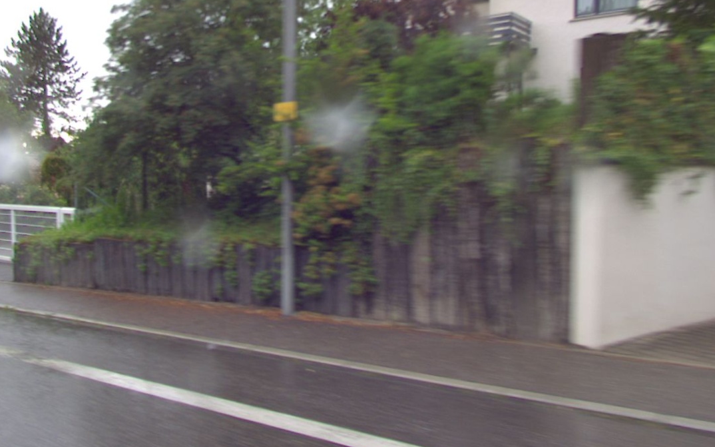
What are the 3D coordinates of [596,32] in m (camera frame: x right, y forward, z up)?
(2.17, 6.44, 1.71)

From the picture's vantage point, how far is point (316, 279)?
7.88 metres

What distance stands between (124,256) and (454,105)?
570cm

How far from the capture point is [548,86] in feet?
22.5

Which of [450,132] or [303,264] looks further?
[303,264]

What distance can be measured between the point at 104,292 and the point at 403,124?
594cm

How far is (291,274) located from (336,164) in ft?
4.66

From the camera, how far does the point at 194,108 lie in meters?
9.65

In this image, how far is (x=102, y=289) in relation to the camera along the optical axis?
33.9ft

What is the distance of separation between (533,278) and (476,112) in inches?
68.0

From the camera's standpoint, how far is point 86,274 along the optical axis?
1062 centimetres

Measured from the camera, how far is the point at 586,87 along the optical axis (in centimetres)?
788

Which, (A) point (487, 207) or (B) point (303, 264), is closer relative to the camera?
(A) point (487, 207)

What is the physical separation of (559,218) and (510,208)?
428 mm

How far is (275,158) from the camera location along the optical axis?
8307 mm

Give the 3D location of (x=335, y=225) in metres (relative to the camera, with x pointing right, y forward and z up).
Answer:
(-0.25, 7.48, -0.02)

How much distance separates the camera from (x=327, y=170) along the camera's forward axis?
761 centimetres

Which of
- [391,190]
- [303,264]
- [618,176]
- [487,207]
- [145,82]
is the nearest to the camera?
[618,176]

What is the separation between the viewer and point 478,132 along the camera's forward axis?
7067mm

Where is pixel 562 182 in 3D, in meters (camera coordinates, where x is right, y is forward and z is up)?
(1.84, 6.36, 0.37)

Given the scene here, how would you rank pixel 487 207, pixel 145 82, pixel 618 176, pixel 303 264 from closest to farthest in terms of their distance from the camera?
pixel 618 176 → pixel 487 207 → pixel 303 264 → pixel 145 82

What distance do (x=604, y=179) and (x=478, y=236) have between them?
1.25 meters

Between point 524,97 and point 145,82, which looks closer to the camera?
point 524,97
